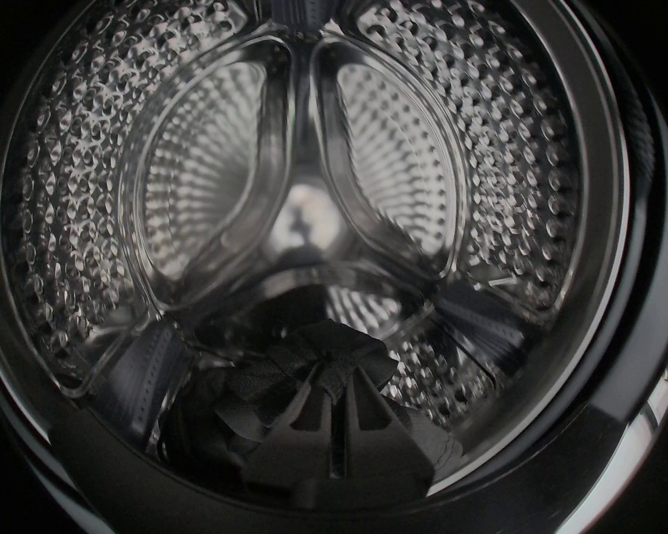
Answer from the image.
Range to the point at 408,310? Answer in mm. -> Roughly 298 mm
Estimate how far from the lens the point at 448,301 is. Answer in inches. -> Roughly 9.1 in
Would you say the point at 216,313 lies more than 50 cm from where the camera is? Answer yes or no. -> No
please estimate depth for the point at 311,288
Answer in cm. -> Roughly 22.9 cm
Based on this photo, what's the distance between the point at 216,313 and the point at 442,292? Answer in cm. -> Roughly 33.6 cm
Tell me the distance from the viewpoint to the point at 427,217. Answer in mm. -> Roughly 234 mm
